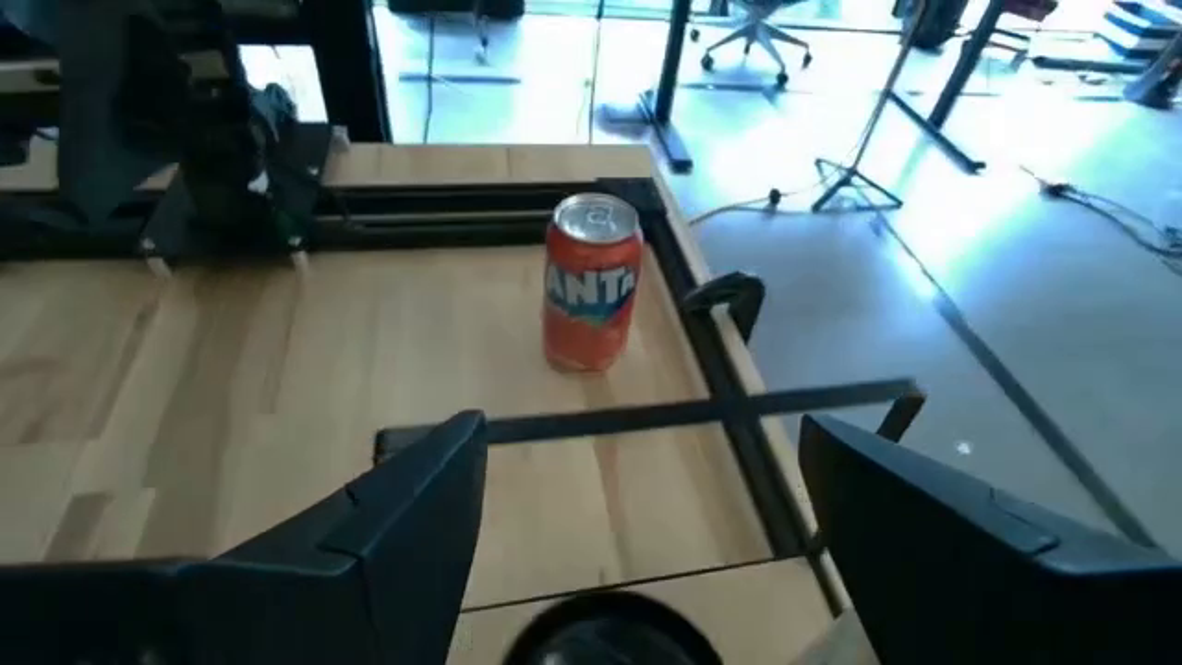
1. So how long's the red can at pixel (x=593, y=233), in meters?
0.127 meters
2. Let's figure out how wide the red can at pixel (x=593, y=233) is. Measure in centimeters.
6.2 centimeters
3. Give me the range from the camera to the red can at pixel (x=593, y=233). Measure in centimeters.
37.7 centimeters
